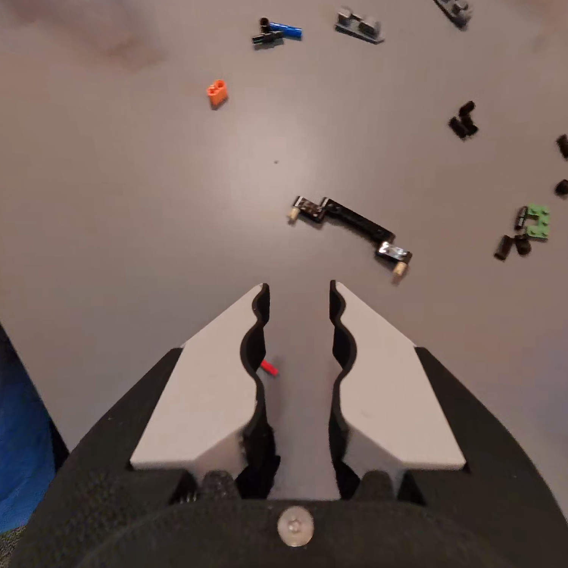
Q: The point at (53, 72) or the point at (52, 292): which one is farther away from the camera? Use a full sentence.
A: Between the point at (53, 72) and the point at (52, 292), the greater distance from the camera belongs to the point at (53, 72).
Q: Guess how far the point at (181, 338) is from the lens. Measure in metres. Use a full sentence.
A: From the viewpoint of this photo, the point at (181, 338) is 0.198 meters away.
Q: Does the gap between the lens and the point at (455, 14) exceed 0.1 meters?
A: yes
